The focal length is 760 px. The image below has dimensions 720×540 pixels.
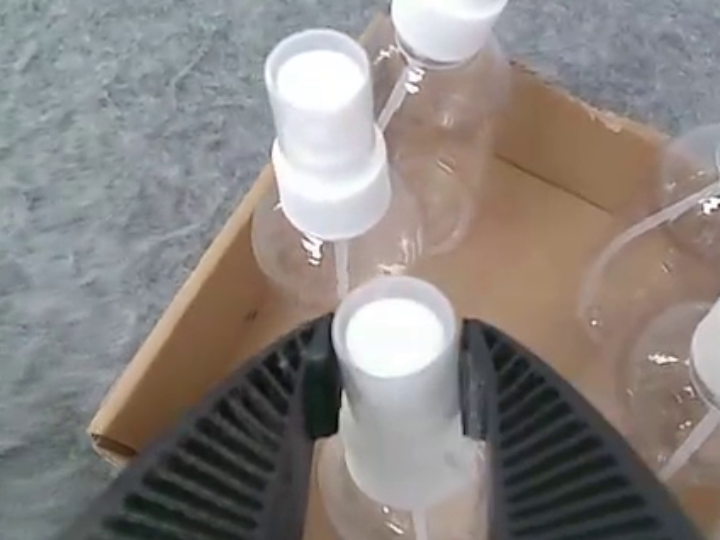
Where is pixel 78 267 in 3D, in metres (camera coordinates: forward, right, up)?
(0.270, -0.094, 0.001)

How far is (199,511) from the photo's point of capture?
8.9 cm

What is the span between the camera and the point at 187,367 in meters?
0.23

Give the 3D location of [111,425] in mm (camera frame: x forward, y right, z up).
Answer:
(198, -60, -38)

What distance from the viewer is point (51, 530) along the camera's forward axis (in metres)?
0.24

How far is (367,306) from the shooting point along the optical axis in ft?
0.38

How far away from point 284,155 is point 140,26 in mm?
197

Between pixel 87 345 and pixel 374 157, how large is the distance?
0.15m

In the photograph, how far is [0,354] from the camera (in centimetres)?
25.9

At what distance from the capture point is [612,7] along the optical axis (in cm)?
31.1

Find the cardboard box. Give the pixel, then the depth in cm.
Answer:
[191, 350], 22.3 cm

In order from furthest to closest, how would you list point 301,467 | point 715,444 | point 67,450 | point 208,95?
point 208,95, point 67,450, point 715,444, point 301,467

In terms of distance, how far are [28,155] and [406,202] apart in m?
0.18

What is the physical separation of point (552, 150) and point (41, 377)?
18.2 centimetres

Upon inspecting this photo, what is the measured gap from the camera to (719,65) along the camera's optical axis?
11.73 inches

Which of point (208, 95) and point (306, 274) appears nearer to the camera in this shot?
point (306, 274)

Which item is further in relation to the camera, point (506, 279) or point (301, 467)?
point (506, 279)

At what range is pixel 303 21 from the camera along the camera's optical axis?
309mm
